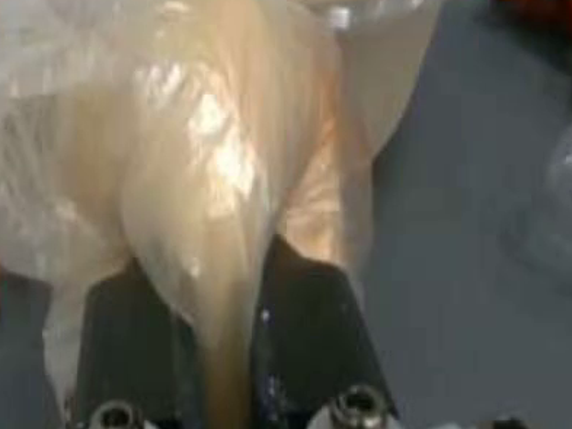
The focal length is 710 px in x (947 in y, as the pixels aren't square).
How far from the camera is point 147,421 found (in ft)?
0.32

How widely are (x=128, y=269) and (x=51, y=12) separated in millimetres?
42

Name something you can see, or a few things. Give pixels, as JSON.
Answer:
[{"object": "bag", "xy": [147, 125]}]

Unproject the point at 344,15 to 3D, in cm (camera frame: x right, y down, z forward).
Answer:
(1.5, -4.1, 20.1)

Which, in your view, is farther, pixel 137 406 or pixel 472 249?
pixel 472 249

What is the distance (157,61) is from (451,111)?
179 millimetres

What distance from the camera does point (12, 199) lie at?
13.2 centimetres

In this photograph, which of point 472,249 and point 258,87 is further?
point 472,249

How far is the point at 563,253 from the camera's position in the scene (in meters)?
0.21

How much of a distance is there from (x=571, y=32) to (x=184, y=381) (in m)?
0.25

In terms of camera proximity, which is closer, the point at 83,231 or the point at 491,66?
the point at 83,231

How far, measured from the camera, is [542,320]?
197 mm

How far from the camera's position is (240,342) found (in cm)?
11.8

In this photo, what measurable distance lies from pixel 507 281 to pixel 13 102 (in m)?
0.14

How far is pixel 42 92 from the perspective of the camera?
125 mm

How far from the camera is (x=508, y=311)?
0.20 metres

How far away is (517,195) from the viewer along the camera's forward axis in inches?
9.34

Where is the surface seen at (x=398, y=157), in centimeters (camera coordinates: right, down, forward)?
(3.8, -1.5, 26.1)
